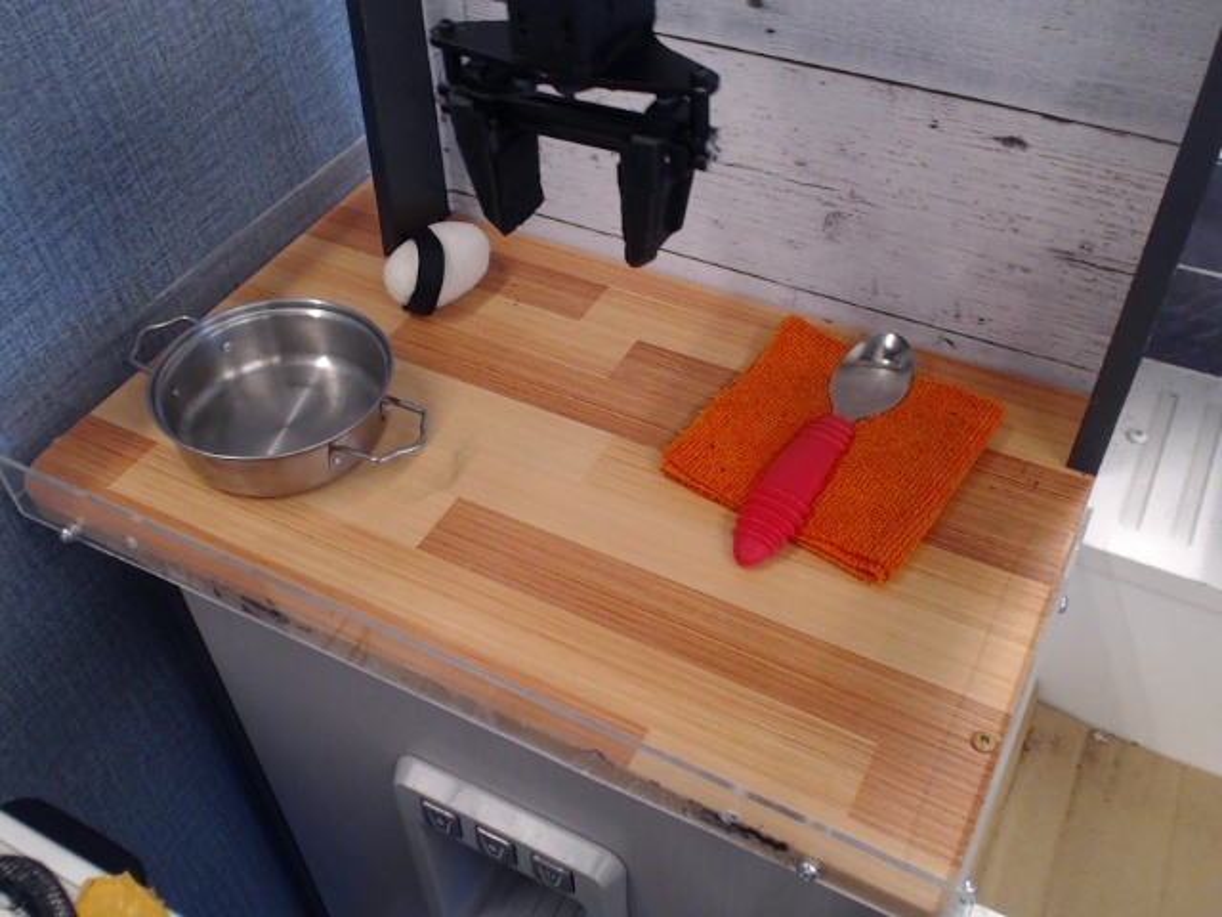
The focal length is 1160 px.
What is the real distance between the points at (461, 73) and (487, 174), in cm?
3.4
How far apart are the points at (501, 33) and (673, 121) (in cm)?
6.9
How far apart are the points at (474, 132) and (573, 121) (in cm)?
3.6
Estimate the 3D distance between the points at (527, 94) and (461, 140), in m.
0.03
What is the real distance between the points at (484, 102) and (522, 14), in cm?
4.1
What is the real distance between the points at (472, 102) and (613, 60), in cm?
5.1
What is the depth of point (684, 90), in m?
0.35
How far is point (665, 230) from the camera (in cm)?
39.9
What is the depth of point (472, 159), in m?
0.40
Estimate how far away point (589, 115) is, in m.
0.37
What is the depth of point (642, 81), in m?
0.35
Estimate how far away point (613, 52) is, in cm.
36.4
